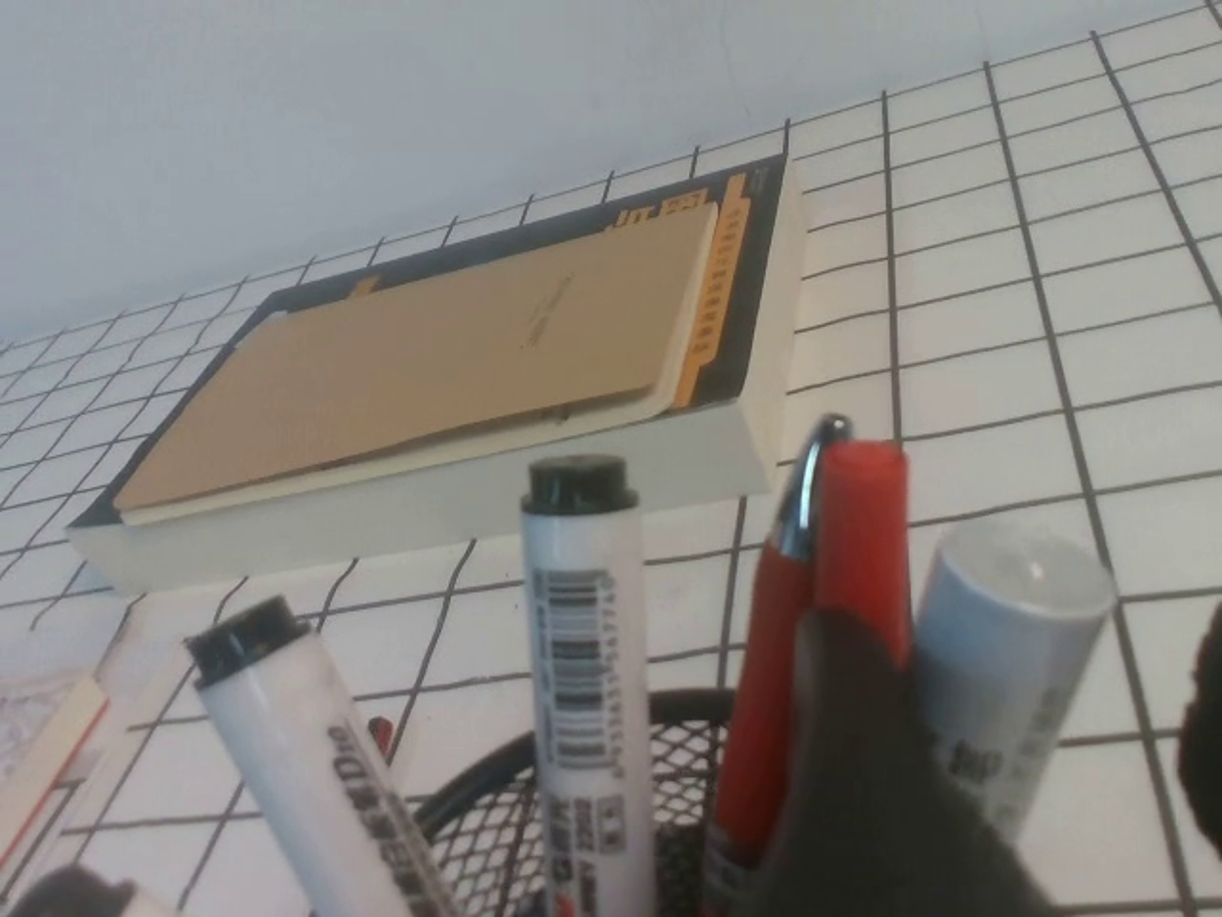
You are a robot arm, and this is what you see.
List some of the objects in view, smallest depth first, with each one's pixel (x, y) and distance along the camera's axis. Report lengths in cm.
white marker: [1007, 629]; 9.4 cm
red pen: [862, 528]; 11.5 cm
white marker: [273, 694]; 13.6 cm
red pen: [751, 791]; 13.9 cm
white marker: [581, 518]; 14.1 cm
red pen: [380, 728]; 32.7 cm
book: [718, 438]; 34.7 cm
brown notebook: [527, 348]; 39.8 cm
thick black book: [755, 251]; 41.5 cm

